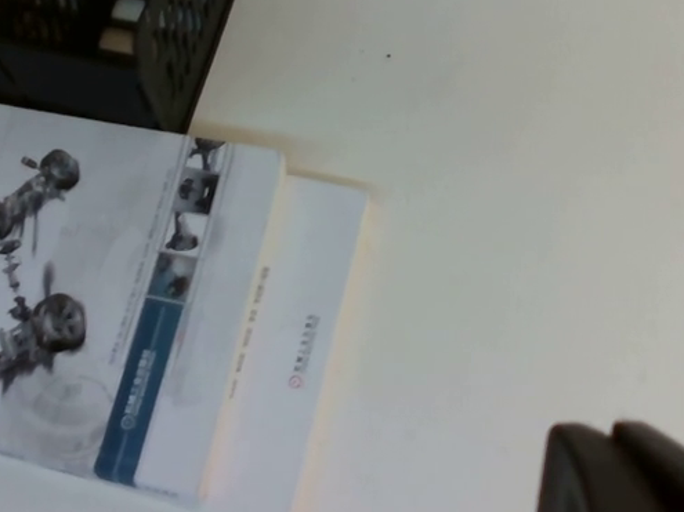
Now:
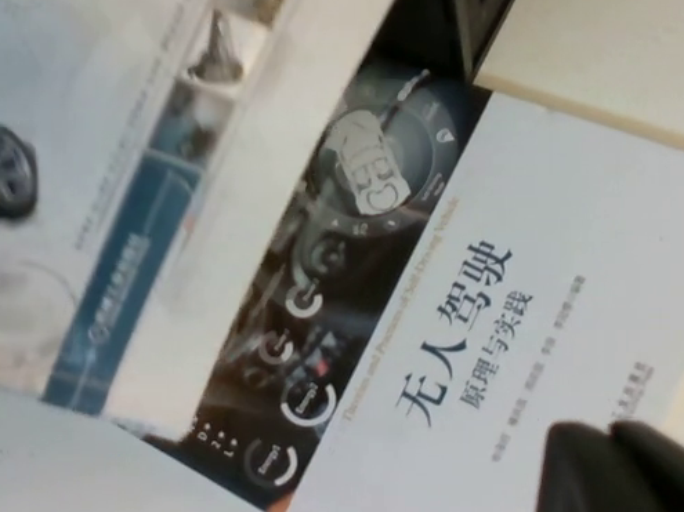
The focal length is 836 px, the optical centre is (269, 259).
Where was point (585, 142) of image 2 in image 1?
[259, 181]
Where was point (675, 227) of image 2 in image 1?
[320, 227]
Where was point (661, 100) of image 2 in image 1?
[304, 150]
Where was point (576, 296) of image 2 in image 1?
[266, 280]
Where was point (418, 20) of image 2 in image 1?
[132, 107]
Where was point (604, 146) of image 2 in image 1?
[271, 183]
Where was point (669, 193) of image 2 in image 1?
[314, 207]
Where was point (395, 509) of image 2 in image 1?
[162, 451]
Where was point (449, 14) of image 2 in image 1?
[151, 101]
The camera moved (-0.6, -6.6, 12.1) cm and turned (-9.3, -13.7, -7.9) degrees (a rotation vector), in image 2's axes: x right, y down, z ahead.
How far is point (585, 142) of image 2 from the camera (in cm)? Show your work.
In image 1: (259, 181)
Lens distortion: small
Corrected for the turn = (259, 181) rotated by (9.3, 13.7, 7.9) degrees = (486, 50)
Shift in x = 486 - 585 = -99 px
Pixels from centre = 486 - 269 = 217 px
Depth = (focal length * move right - pixels from centre * move ahead) / shift = (836 * (-0.6) - 217 * 12.1) / (-99) = (-501.6 - 2625.7) / (-99) = -3127.3 / (-99) = 31.6 cm
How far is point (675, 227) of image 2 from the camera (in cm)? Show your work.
In image 1: (320, 227)
Lens distortion: small
Corrected for the turn = (320, 227) rotated by (9.3, 13.7, 7.9) degrees = (545, 106)
Shift in x = 545 - 675 = -130 px
Pixels from centre = 545 - 269 = 276 px
Depth = (focal length * move right - pixels from centre * move ahead) / shift = (836 * (-0.6) - 276 * 12.1) / (-130) = (-501.6 - 3339.6) / (-130) = -3841.2 / (-130) = 29.5 cm
